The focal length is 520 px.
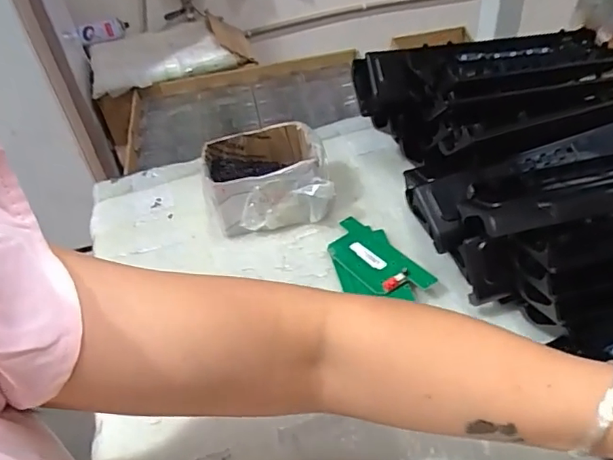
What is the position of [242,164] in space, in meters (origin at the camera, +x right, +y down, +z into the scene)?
(-0.076, -0.078, 0.624)

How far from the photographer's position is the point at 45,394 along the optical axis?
0.21m

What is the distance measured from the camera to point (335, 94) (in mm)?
1602

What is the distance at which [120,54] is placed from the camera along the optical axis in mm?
1621

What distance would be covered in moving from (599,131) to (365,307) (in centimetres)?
37.3

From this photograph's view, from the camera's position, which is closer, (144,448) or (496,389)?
(496,389)

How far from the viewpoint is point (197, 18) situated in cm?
174.3

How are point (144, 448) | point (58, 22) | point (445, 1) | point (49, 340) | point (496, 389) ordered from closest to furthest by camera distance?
1. point (49, 340)
2. point (496, 389)
3. point (144, 448)
4. point (58, 22)
5. point (445, 1)

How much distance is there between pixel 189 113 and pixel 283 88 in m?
0.30

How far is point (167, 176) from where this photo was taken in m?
0.70

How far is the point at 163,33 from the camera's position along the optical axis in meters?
1.72

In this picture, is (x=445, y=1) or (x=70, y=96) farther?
(x=445, y=1)

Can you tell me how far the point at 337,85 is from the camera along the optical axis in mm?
1590

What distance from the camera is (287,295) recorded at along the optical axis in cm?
29.5

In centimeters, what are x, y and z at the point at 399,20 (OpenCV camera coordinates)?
(36.1, -81.6, 203.8)

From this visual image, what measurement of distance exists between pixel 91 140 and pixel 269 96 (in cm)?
54.4

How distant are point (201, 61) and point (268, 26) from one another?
43.1cm

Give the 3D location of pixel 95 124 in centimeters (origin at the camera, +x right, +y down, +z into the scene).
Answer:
(-57.9, -29.0, 143.7)

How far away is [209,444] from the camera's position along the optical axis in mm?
422

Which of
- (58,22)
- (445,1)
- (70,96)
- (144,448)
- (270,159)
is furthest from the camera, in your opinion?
(445,1)

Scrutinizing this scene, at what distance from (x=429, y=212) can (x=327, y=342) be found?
0.25 m

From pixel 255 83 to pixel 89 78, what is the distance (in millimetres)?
503

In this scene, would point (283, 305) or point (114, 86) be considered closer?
point (283, 305)
